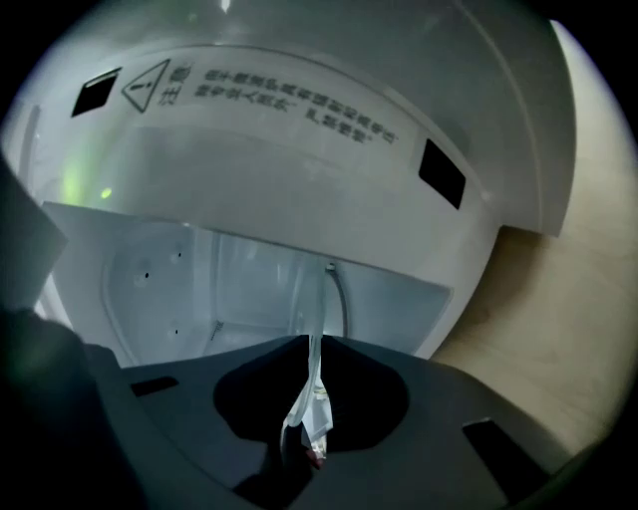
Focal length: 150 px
Depth reading at the surface at (235, 343)? Use cm.
28.0 cm.
how far away is the surface at (237, 339) from the camera in this shot
Use cm.
28.7 cm.
From this vantage point, how far off is the surface at (197, 288)? Use cm.
21.5 cm.
Guess how far the surface at (209, 291) is from the lens. Use cm.
24.3 cm.
The surface at (247, 328) is how far from the surface at (235, 343)? Use cm.
4.2 cm.
Compute the depth of the surface at (190, 273) in camera coordinates. Use cm.
19.6 cm.
What's the z-distance of the surface at (219, 310) from the camera? Use cm.
27.7 cm.
